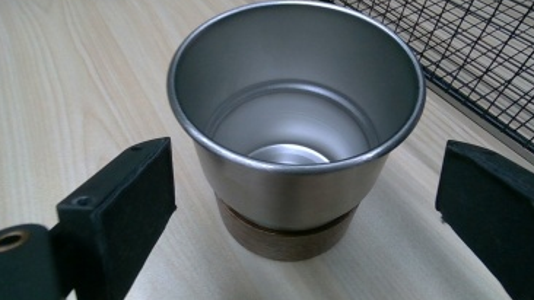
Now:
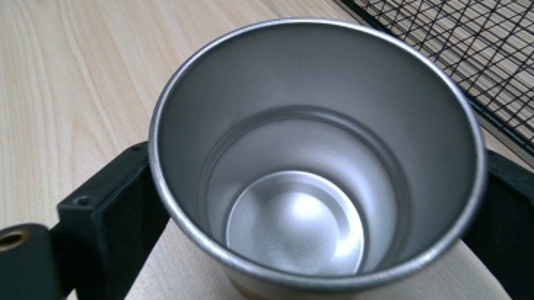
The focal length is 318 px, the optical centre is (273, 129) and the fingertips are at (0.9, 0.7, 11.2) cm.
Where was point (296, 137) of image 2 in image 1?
[284, 110]
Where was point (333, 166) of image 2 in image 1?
[315, 136]
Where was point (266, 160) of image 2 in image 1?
[258, 134]
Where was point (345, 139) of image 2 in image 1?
[325, 107]
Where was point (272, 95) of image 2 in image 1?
[262, 69]
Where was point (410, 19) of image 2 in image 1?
[409, 31]
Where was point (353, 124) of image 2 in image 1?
[332, 93]
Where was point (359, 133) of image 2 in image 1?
[337, 100]
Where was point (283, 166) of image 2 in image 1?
[273, 140]
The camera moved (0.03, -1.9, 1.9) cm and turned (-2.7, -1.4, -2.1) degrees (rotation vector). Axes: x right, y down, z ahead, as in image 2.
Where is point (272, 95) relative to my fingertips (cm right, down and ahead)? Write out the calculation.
Same point in image 1: (262, 69)
Lens distortion: small
Without the rotation = (262, 69) rotated by (2.7, 1.4, 2.1) degrees = (272, 53)
Disparity in y = 53 - 95 = -42 px
Pixels from centre = 53 - 129 = -76 px
Depth = (focal length * move down - pixels from centre * move ahead) / disparity = (318 * (-1.9) - (-76) * 1.9) / (-42) = (-604.2 - (-144.4)) / (-42) = -459.8 / (-42) = 10.9 cm
Right of the camera = (x - centre x) * depth / focal length = (272 - 273) * 10.9 / 318 = 0.0 cm
Down from the camera = (y - centre y) * depth / focal length = (95 - 129) * 10.9 / 318 = -1.2 cm
Offset = (right, down, depth) - fingertips = (0.0, -1.2, 10.9) - (0.9, 0.7, 11.2) = (-0.9, -1.9, -0.3) cm
If I closed now, would that point be between the fingertips? no
